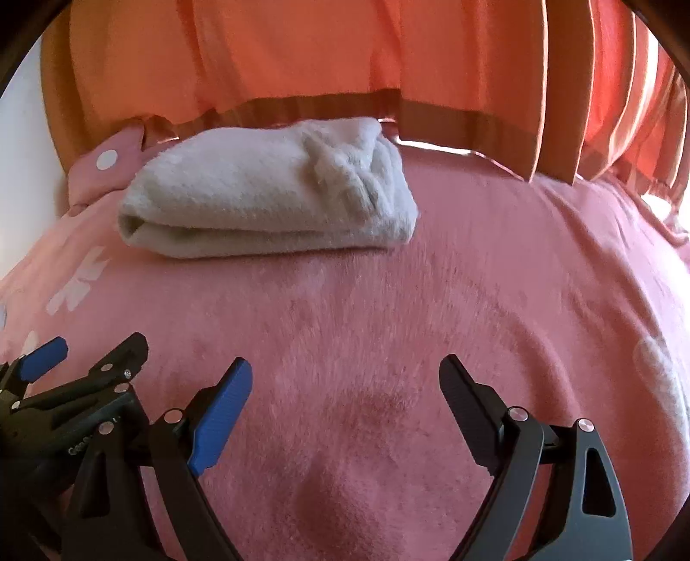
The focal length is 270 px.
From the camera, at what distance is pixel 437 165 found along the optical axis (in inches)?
11.39

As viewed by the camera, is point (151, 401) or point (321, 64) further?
point (321, 64)

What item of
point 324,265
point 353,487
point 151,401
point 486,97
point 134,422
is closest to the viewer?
point 134,422

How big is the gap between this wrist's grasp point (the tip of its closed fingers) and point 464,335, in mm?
65

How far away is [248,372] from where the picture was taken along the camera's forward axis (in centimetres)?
10.6

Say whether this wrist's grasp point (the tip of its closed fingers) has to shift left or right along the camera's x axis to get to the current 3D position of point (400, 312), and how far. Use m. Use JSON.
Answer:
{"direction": "right", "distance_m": 0.031}

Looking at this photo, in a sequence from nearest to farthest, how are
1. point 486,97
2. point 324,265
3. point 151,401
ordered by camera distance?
point 151,401
point 324,265
point 486,97

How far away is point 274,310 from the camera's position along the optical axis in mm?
153

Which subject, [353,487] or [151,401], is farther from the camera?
[151,401]

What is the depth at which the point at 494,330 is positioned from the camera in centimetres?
13.0

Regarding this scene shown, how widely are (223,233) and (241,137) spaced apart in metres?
0.087

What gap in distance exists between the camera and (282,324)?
14.6 cm

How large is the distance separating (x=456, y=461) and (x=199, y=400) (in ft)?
0.344

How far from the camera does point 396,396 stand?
113 millimetres

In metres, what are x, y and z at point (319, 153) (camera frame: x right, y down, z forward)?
(-0.015, -0.089, 0.165)

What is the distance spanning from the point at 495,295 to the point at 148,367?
8.60 inches

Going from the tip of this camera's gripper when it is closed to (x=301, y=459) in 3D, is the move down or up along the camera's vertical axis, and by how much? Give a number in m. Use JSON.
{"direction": "down", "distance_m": 0.038}

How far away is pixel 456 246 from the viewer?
178mm

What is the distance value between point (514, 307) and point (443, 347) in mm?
57

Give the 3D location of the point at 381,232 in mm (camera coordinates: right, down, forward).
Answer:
(25, -34, 170)

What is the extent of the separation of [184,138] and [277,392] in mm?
538

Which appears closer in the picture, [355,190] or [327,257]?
[355,190]

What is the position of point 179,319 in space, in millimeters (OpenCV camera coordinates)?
(-107, 22, 152)

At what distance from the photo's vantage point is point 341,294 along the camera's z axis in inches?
6.18

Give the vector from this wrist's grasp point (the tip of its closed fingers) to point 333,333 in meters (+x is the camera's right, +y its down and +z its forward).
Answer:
(-0.006, -0.012, 0.010)

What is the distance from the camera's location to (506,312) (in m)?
0.137

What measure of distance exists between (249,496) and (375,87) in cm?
51.2
